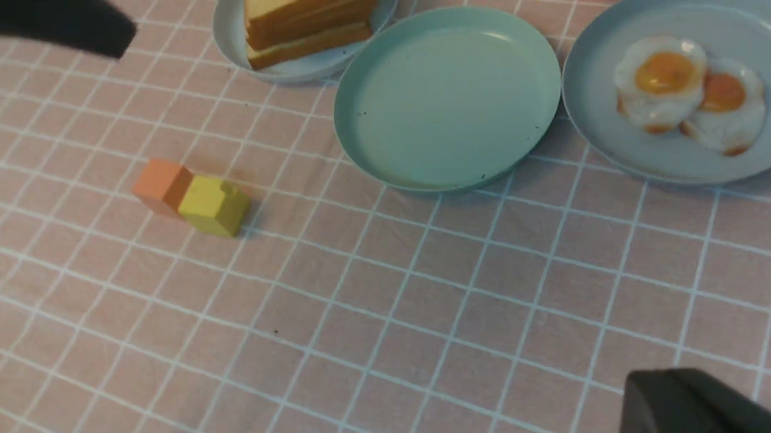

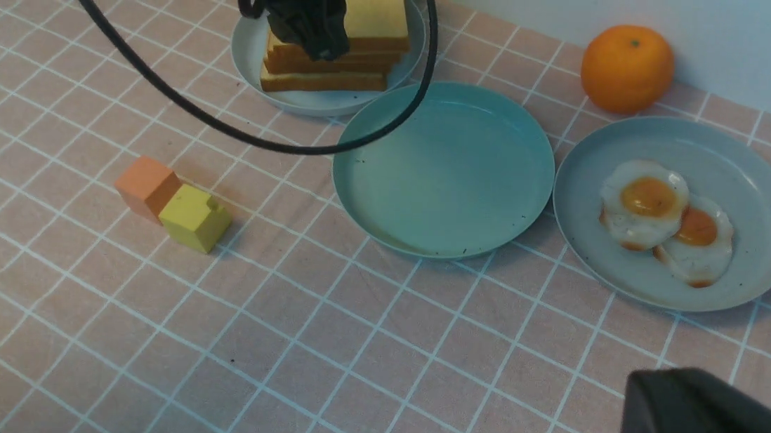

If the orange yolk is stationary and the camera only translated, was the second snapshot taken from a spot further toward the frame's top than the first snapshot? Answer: yes
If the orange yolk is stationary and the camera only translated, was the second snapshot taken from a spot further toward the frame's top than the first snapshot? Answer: yes
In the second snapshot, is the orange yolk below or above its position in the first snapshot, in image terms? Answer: below
